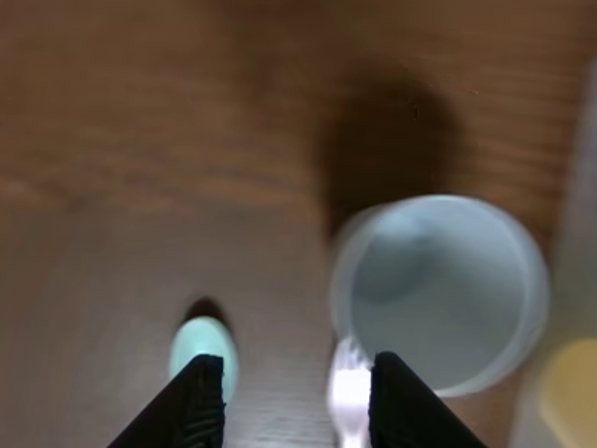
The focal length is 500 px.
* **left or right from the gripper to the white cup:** right
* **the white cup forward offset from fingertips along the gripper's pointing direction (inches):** 5.7
